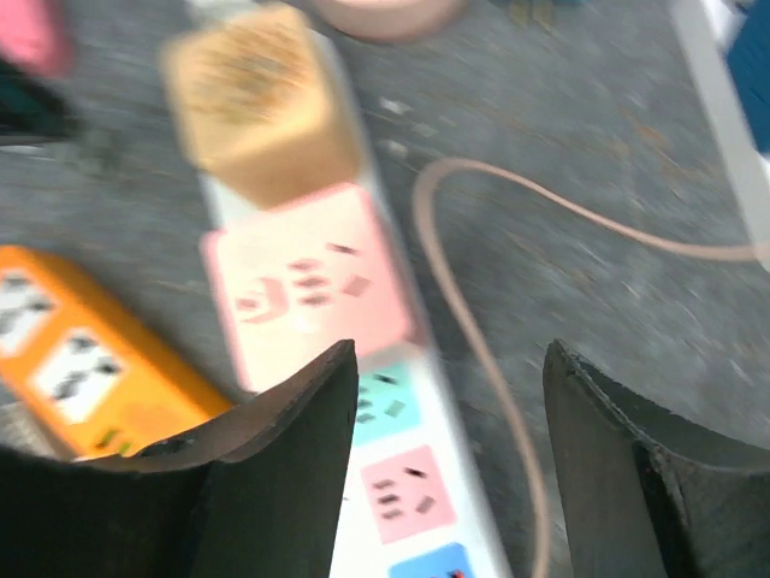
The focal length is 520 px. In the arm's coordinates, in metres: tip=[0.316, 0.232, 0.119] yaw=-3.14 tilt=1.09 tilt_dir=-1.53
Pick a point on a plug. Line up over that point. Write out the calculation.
Plug: pixel (261, 117)
Going straight down, the gripper lands at: (471, 370)
Offset right in the image ≈ -0.070 m
Offset up in the image ≈ 0.086 m
Image right, in the arm's axes = (cos(yaw), sin(yaw)) = (cos(-3.14), sin(-3.14)) = (-1.000, -0.002)
Image up, in the arm's axes = (-sin(yaw), cos(yaw)) = (0.002, -1.000)
Move = offset right × image right + offset up × image up = -0.070 × (-1.000, -0.002) + 0.086 × (0.002, -1.000) = (0.070, -0.086) m
Target = tip + move = (0.316, 0.232) + (0.070, -0.086) = (0.386, 0.146) m
Distance to move = √(0.070² + (-0.086)²) = 0.111 m
Lined up before moving (within 0.02 m)? 0.111 ≥ 0.02, so no
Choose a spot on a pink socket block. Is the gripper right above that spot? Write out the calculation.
Pink socket block: pixel (300, 265)
Going straight down, the gripper lands at: (471, 370)
Offset right in the image ≈ -0.053 m
Offset up in the image ≈ 0.030 m
Image right, in the arm's axes = (cos(yaw), sin(yaw)) = (cos(-3.14), sin(-3.14)) = (-1.000, -0.002)
Image up, in the arm's axes = (-sin(yaw), cos(yaw)) = (0.002, -1.000)
Move = offset right × image right + offset up × image up = -0.053 × (-1.000, -0.002) + 0.030 × (0.002, -1.000) = (0.053, -0.030) m
Target = tip + move = (0.316, 0.232) + (0.053, -0.030) = (0.369, 0.202) m
Distance to move = √(0.053² + (-0.030)²) = 0.061 m
Lined up (within 0.02 m)? 0.061 ≥ 0.02, so no
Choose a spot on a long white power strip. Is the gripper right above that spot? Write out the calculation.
Long white power strip: pixel (434, 538)
Going straight down, the gripper lands at: (471, 370)
Offset right in the image ≈ -0.014 m
Offset up in the image ≈ -0.071 m
Image right, in the arm's axes = (cos(yaw), sin(yaw)) = (cos(-3.14), sin(-3.14)) = (-1.000, -0.002)
Image up, in the arm's axes = (-sin(yaw), cos(yaw)) = (0.002, -1.000)
Move = offset right × image right + offset up × image up = -0.014 × (-1.000, -0.002) + (-0.071) × (0.002, -1.000) = (0.014, 0.071) m
Target = tip + move = (0.316, 0.232) + (0.014, 0.071) = (0.330, 0.303) m
Distance to move = √(0.014² + 0.071²) = 0.072 m
Lined up (within 0.02 m)? 0.072 ≥ 0.02, so no
